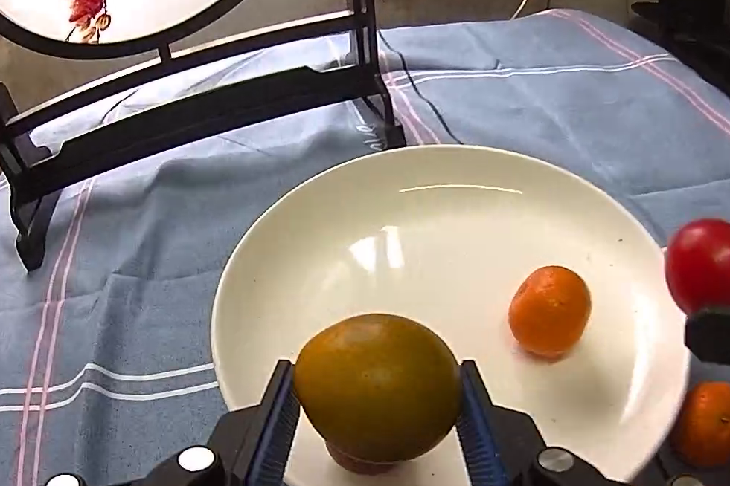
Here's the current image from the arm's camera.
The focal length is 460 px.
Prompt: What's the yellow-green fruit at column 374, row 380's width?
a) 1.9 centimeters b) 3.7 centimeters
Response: b)

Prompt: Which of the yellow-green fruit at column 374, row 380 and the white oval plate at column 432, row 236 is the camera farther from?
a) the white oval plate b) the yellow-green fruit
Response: a)

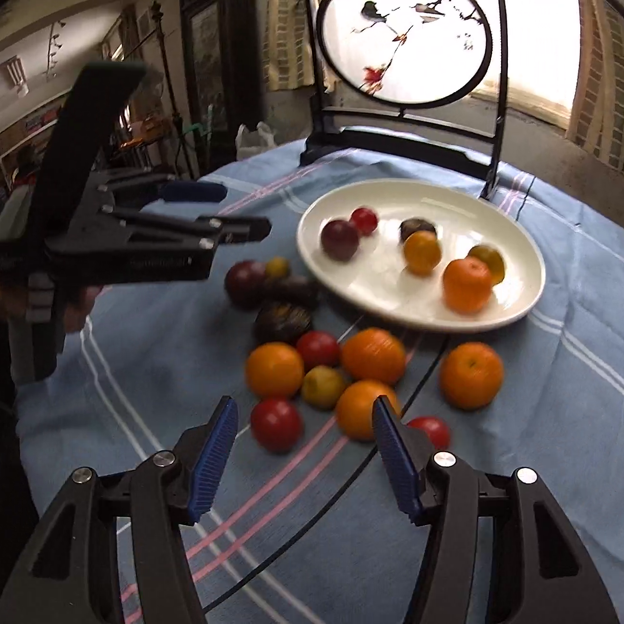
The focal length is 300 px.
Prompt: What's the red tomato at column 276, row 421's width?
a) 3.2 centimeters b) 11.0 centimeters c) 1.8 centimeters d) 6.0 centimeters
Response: a)

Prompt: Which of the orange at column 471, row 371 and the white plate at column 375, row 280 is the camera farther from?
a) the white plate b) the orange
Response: a)

